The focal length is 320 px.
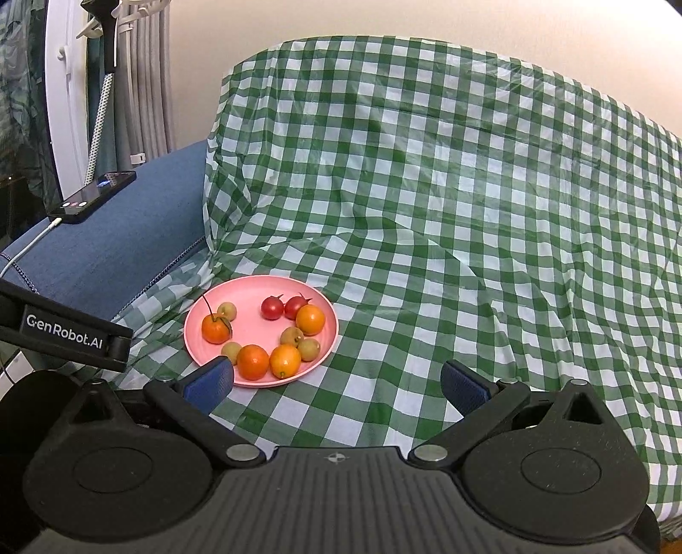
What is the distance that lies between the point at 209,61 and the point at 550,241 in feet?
3.598

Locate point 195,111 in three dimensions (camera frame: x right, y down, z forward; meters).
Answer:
(-0.493, -0.602, 0.905)

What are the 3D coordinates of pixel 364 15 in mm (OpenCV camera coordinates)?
(71, -715, 616)

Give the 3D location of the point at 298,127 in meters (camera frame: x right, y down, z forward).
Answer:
(-0.089, -0.354, 0.650)

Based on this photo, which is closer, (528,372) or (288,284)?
(528,372)

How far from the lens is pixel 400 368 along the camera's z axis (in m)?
0.375

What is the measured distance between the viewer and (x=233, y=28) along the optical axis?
2.321ft

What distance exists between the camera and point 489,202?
1.979 ft

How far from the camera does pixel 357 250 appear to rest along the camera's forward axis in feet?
1.909

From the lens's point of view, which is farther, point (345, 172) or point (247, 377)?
point (345, 172)

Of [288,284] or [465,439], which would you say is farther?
[288,284]

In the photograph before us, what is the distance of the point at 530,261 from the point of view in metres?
0.545

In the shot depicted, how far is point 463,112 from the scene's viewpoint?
58.4 centimetres

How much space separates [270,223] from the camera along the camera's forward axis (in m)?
0.627

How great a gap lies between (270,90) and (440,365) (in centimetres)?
66.7

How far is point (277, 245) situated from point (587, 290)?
608 mm

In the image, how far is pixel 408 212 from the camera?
62.6cm

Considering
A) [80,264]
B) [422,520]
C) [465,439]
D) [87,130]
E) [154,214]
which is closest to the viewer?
[422,520]

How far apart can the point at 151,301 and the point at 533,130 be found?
0.807m

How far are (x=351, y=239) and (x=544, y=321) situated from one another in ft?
1.264

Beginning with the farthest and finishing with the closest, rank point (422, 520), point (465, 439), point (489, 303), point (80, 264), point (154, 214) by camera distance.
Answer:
1. point (489, 303)
2. point (154, 214)
3. point (80, 264)
4. point (465, 439)
5. point (422, 520)

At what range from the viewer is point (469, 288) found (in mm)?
506

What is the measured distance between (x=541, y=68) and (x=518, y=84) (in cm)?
10.3
